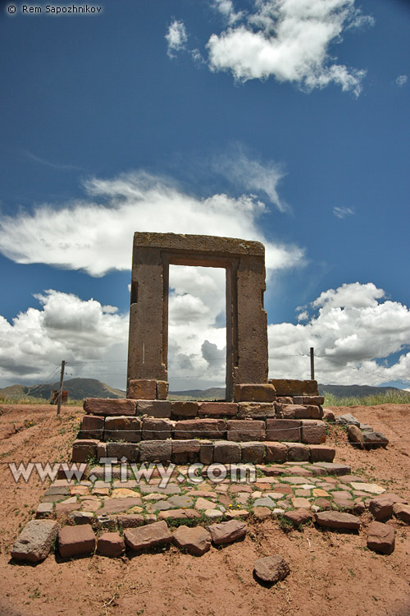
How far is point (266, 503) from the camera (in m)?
4.84
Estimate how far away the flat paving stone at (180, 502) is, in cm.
482.4
